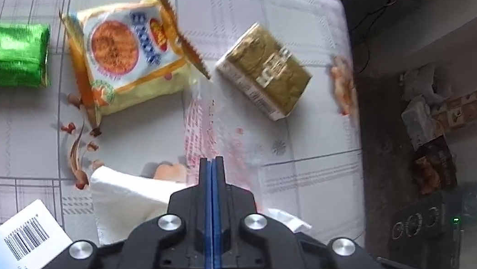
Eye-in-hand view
If the arm on the image's left takes whichever of the two is further left, which does it take, the yellow snack packet at pixel (131, 53) or the green wrapper at pixel (7, 53)? The green wrapper
To drag the green wrapper at pixel (7, 53) away from the yellow snack packet at pixel (131, 53), should I pull it rightward in the picture? No
